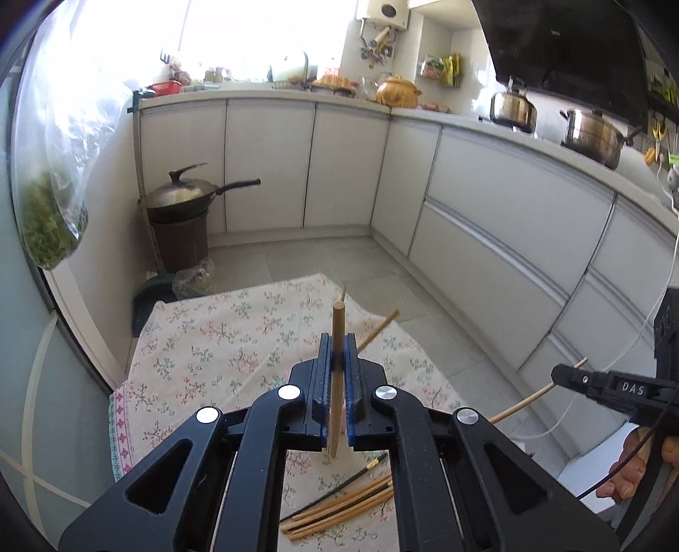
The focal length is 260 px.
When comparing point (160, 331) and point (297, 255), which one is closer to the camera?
point (160, 331)

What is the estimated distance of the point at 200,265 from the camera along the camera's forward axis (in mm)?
929

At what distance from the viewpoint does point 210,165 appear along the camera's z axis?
97.4 centimetres

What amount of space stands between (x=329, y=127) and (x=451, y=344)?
1082 mm

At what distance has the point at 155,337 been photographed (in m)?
0.43

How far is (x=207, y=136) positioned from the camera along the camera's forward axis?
0.89 meters

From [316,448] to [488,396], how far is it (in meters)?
0.90

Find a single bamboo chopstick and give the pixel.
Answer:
(338,331)

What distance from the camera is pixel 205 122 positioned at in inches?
33.55

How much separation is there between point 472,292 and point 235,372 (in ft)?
2.73

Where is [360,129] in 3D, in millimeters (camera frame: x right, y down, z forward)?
(101, -728, 1143)

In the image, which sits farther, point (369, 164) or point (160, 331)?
point (369, 164)

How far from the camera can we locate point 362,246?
57.41 inches

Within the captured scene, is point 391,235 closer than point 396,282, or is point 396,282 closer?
point 396,282

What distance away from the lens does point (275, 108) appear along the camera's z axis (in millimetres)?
942

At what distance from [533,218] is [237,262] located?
1207 mm

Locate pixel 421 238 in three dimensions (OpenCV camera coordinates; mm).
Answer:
(365, -172, 1119)

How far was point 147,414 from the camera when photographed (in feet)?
0.99
